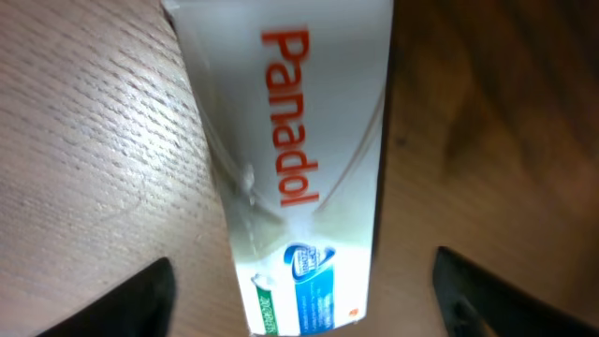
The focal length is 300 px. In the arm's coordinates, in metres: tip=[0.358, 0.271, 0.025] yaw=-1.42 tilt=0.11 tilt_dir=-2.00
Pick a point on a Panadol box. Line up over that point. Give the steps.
Panadol box: at (291, 94)
Where the gripper would land: (291, 233)
Offset right in the image: about 0.000 m
Offset up in the image: about 0.055 m
Image right, in the arm's axes = (cos(yaw), sin(yaw)) = (cos(-1.42), sin(-1.42)) = (0.150, -0.989)
Image up, in the arm's axes = (-sin(yaw), cos(yaw)) = (0.989, 0.150)
Move = offset right * image right + offset up * image up = 0.000 * (0.150, -0.989) + 0.055 * (0.989, 0.150) = (0.054, 0.008) m
Target = tip + move = (0.358, 0.271) + (0.054, 0.008) = (0.412, 0.279) m
Distance to move = sqrt(0.054^2 + 0.008^2) = 0.055 m
Lined up before the move (within 0.02 m)? 0.055 >= 0.02, so no
